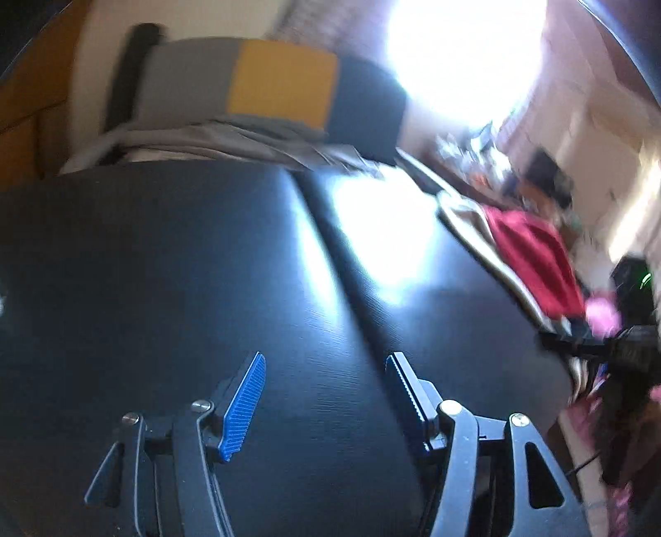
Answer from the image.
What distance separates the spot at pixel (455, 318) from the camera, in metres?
0.276

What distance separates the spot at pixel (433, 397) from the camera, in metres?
0.083

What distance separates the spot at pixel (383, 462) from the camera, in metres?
0.146

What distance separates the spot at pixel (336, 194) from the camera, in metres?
0.419

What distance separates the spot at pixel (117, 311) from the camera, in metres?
0.162

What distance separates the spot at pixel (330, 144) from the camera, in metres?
0.894

